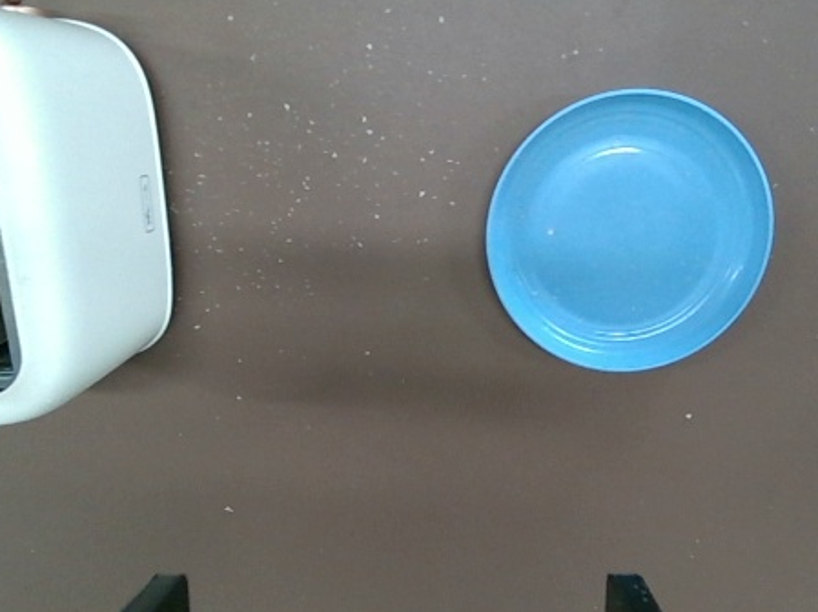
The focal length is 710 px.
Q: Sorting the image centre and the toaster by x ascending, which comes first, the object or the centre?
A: the object
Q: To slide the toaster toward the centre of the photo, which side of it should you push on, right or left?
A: left
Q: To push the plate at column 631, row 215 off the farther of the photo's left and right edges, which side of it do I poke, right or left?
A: right
